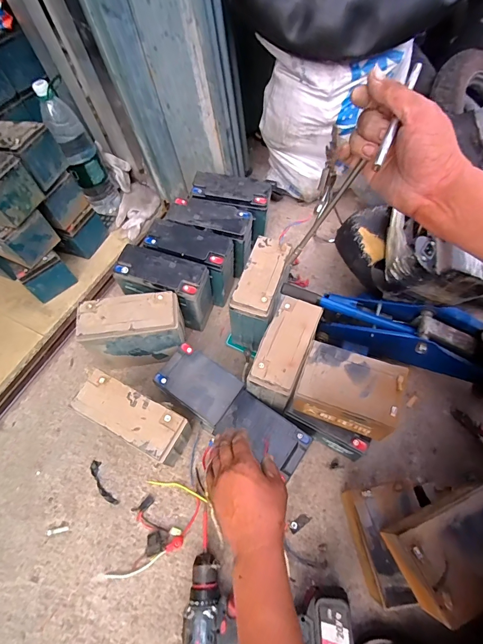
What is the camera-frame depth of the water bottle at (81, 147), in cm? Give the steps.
Opposite edges: (41, 79), (112, 216)
Actual size across the view ≈ 39.1 cm
Apparent size = sqrt((112 - 41)^2 + (216 - 79)^2) = 154 px
Focal length ≈ 340 px
Depth = focal length * actual size / apparent size = 340 * 39.1 / 154 = 86.3 cm
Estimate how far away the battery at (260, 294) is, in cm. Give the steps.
Opposite edges: (279, 242), (235, 344)
Actual size across the view ≈ 22.9 cm
Apparent size = sqrt((279 - 235)^2 + (344 - 242)^2) = 111 px
Depth = focal length * actual size / apparent size = 340 * 22.9 / 111 = 70.1 cm
